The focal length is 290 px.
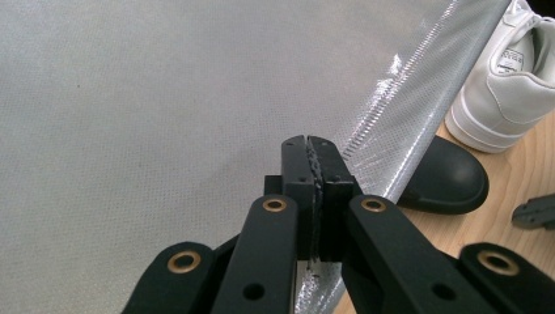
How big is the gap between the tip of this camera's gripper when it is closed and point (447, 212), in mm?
237

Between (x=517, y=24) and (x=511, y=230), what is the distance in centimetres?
22.4

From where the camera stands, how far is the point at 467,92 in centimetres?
32.0

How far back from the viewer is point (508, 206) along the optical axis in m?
0.32

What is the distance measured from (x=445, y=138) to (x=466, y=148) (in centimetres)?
2.8

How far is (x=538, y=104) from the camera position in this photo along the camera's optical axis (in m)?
0.28

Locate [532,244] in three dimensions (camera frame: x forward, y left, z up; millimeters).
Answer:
(300, -270, -92)

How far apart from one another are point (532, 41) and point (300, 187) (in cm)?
42.6

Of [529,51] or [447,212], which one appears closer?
[447,212]

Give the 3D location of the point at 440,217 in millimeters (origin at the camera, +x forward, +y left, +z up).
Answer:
(306, -176, -66)

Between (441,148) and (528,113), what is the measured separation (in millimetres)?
85

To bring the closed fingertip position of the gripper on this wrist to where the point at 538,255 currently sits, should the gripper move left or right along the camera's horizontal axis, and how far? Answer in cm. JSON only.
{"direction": "right", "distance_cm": 26.2}

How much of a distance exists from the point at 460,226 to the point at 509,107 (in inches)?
5.21

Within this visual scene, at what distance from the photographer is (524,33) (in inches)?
13.05

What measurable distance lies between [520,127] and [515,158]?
66mm

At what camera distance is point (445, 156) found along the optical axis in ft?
0.98

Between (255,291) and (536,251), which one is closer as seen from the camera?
(255,291)

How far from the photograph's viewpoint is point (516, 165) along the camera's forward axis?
0.34m

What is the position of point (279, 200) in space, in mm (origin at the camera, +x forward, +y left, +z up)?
(78, 0, -12)

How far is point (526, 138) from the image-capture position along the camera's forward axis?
361 mm

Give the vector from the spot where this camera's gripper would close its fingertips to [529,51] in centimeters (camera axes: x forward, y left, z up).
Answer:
(23.0, -29.5, 13.0)

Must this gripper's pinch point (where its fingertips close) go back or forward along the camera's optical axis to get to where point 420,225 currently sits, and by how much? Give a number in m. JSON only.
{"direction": "forward", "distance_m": 0.190}

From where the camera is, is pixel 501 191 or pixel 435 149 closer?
pixel 435 149

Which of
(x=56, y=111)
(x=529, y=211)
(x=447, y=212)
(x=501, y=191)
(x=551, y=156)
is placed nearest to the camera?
(x=56, y=111)

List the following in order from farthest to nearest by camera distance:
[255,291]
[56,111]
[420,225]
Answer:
[420,225], [56,111], [255,291]

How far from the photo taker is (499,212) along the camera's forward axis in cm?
31.3

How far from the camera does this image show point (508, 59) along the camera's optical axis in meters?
0.34
